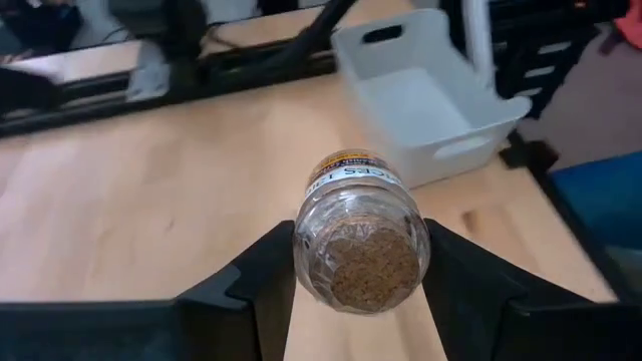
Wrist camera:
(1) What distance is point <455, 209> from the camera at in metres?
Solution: 0.328 m
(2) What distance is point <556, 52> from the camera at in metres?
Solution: 0.497 m
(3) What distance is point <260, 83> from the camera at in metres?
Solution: 0.448 m
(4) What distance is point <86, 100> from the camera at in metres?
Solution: 0.441 m
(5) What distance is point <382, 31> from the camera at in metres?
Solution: 0.402 m
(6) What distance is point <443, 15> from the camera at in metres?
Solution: 0.383 m
